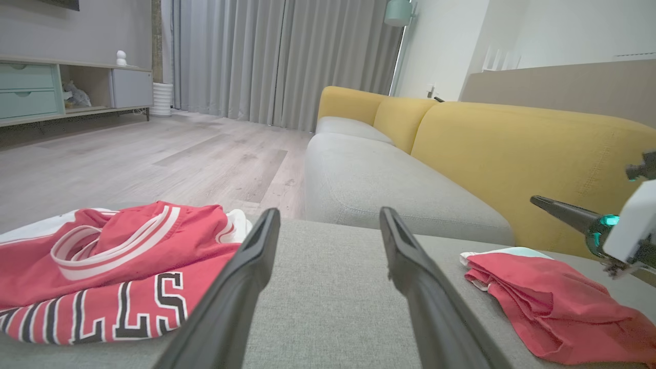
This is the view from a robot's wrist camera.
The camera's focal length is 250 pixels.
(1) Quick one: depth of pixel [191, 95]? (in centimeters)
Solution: 347.1 centimeters
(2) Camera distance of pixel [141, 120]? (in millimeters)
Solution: 2541 millimeters
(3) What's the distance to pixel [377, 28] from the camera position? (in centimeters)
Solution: 327.0 centimeters
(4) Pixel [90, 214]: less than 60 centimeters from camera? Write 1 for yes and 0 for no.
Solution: 1
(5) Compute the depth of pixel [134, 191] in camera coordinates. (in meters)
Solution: 1.166 meters
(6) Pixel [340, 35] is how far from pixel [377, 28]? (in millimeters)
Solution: 496 millimeters
